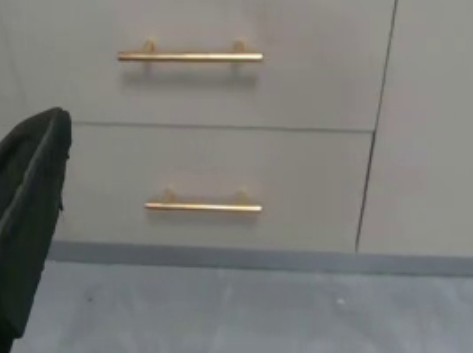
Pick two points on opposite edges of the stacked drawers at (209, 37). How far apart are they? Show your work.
Real span ~ 40.9 cm
Edge pixels: (9, 37), (386, 37)
Span in pixels = 386 - 9 = 377 px
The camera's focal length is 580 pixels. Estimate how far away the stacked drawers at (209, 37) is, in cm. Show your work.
Depth = focal length * real span / span in pixels = 580 * 40.9 / 377 = 62.9 cm
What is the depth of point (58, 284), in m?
0.851
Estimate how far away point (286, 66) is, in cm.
64.8
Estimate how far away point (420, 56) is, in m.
0.634
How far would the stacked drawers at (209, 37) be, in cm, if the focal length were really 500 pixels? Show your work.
Depth = focal length * real span / span in pixels = 500 * 40.9 / 377 = 54.2 cm
